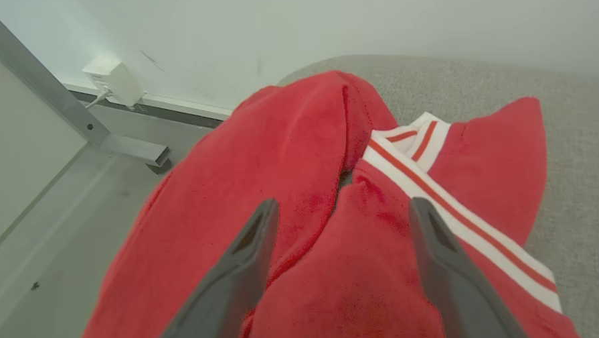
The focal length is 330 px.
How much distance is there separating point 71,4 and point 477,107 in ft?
2.34

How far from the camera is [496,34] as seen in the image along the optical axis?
13.43 inches

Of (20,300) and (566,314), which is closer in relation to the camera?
(566,314)

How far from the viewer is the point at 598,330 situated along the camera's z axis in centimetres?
10.1

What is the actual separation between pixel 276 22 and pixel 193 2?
0.438 feet

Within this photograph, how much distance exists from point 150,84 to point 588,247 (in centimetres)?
76.2

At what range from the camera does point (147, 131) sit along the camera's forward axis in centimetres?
82.4

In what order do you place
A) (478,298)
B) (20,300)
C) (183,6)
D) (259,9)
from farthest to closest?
(20,300) → (183,6) → (259,9) → (478,298)

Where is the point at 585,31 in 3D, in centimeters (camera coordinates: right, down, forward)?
(28.8, -14.1, 29.6)

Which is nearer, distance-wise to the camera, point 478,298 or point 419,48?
point 478,298

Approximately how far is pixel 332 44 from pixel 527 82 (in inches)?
11.39

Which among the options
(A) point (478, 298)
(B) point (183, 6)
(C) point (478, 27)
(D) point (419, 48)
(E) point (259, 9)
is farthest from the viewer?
(B) point (183, 6)

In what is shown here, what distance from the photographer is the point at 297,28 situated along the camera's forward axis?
0.46 m

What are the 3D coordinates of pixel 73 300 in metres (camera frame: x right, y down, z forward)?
(-0.398, 0.234, 0.597)

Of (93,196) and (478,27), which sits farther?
(93,196)

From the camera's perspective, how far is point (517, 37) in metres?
0.33

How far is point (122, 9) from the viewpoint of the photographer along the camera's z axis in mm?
582

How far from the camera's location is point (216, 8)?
19.47 inches

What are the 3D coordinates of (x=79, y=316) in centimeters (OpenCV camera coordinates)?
(-37.6, 25.4, 57.5)

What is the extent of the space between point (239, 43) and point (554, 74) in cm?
42.9

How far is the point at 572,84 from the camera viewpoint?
0.19 m

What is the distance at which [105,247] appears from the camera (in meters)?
0.66

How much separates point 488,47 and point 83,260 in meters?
0.76
